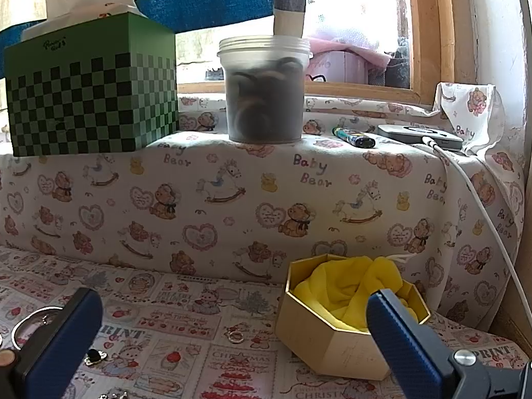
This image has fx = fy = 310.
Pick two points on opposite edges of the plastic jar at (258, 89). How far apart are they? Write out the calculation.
True size ≈ 7.6 cm
Edges: (225, 89), (303, 89)
Size in pixels = 303 - 225 = 78 px
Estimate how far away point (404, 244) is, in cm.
27.8
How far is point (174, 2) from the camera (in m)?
0.32
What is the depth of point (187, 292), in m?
0.30
